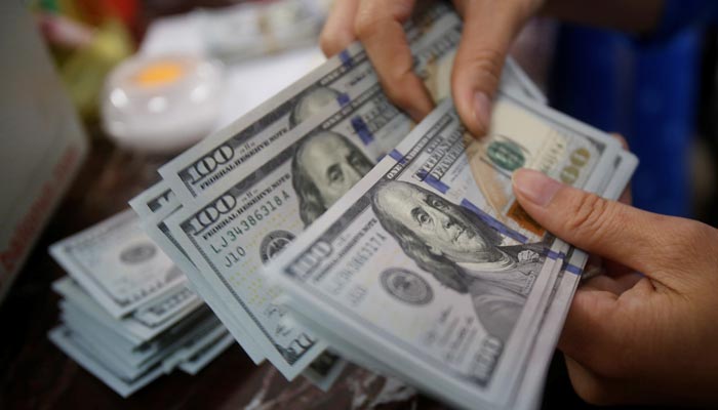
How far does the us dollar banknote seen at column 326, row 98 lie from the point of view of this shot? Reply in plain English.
The us dollar banknote seen at column 326, row 98 sits about 11.1 inches away.

